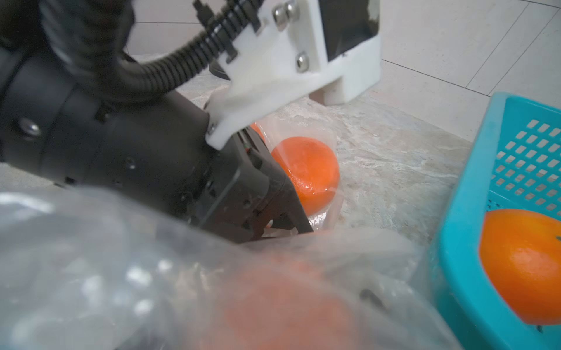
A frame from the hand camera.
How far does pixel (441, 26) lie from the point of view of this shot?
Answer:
about 14.6 inches
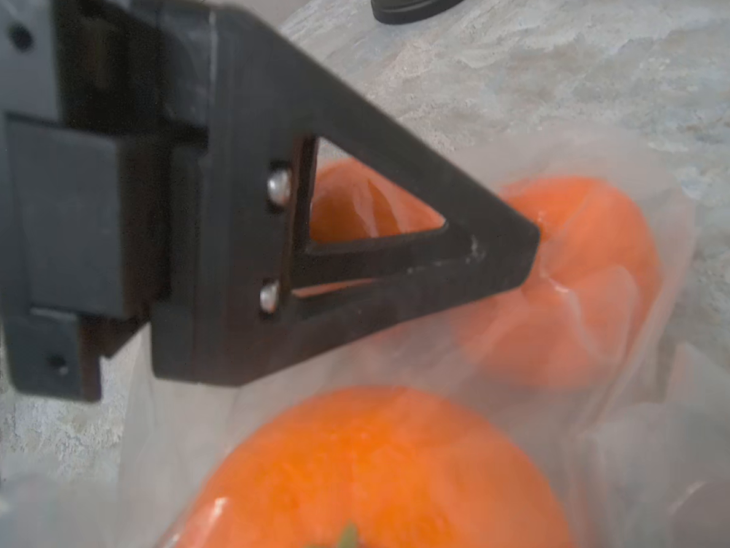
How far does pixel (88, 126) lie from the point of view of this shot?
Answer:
about 2.8 inches
